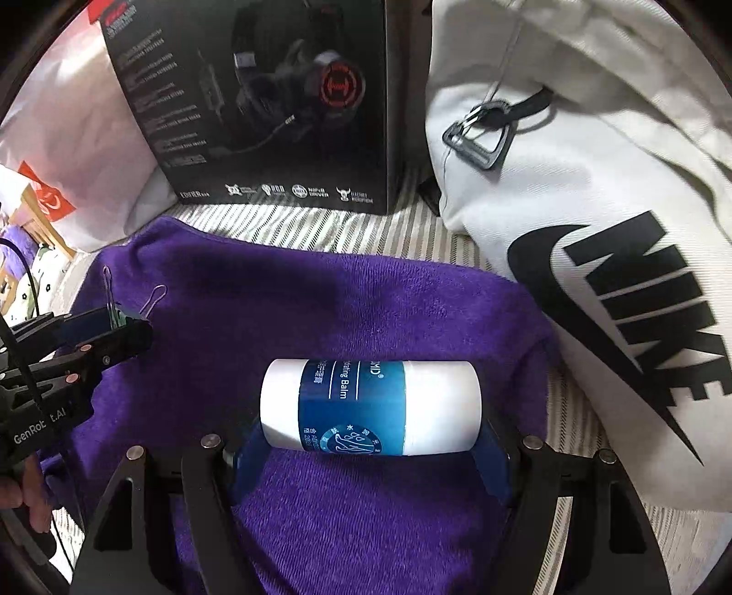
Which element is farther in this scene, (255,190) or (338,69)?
(255,190)

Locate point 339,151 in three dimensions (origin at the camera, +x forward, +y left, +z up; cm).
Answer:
(15.5, 2.0, 10.0)

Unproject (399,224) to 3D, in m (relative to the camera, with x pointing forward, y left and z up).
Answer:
(0.194, -0.020, 0.062)

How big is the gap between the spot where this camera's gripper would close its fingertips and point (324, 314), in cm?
4.7

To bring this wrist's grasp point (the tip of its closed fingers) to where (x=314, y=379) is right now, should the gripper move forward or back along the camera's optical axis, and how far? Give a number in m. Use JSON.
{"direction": "back", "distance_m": 0.041}

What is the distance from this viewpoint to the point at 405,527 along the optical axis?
0.334 ft

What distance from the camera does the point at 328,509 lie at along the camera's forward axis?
0.352 feet

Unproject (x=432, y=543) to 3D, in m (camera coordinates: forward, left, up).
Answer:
(0.097, -0.028, -0.109)

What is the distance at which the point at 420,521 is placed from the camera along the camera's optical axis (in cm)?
10.2

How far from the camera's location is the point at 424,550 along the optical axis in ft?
0.312

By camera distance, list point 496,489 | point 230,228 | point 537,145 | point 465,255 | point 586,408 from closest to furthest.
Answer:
point 496,489 < point 537,145 < point 586,408 < point 465,255 < point 230,228

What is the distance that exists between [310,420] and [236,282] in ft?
0.338

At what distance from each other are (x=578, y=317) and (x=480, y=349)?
4.8 centimetres

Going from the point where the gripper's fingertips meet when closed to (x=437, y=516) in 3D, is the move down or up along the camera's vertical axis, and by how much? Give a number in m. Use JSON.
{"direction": "down", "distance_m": 0.058}

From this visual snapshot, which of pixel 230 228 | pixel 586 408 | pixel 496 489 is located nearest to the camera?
pixel 496 489

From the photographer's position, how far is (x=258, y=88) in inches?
4.57

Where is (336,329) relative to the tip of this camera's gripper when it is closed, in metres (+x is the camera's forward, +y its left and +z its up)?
(0.017, 0.020, 0.027)

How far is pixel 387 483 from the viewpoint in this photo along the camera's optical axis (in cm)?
11.3

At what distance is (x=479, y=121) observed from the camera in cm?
10.8

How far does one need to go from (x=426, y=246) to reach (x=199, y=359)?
6.35 inches

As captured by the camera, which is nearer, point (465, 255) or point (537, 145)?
point (537, 145)

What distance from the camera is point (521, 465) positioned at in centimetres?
6.3

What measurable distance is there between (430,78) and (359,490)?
21.6 centimetres

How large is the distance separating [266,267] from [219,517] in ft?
0.396

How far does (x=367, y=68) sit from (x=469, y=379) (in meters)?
0.149

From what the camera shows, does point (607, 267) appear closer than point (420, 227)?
Yes

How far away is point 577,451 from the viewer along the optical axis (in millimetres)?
114
